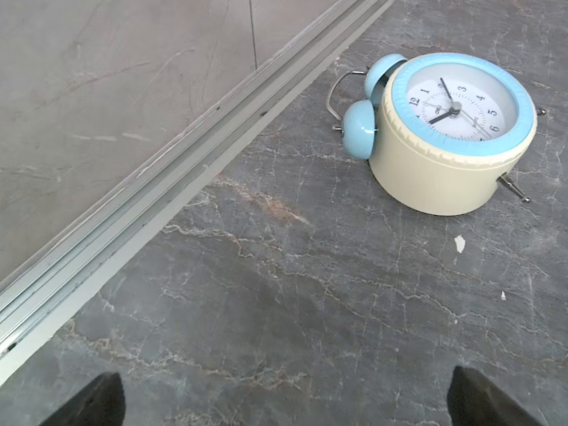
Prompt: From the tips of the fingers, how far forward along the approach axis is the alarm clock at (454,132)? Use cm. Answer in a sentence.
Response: Depth-wise, along the approach, the alarm clock at (454,132) lies in front of the fingers by 12 cm.

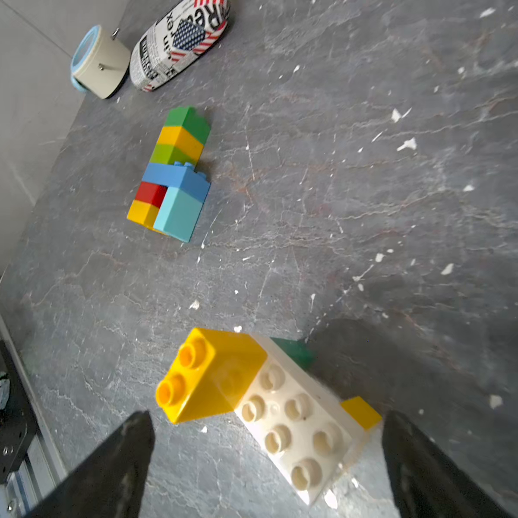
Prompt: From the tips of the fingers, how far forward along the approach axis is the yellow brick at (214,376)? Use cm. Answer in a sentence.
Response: Depth-wise, along the approach, the yellow brick at (214,376) lies in front of the fingers by 2 cm.

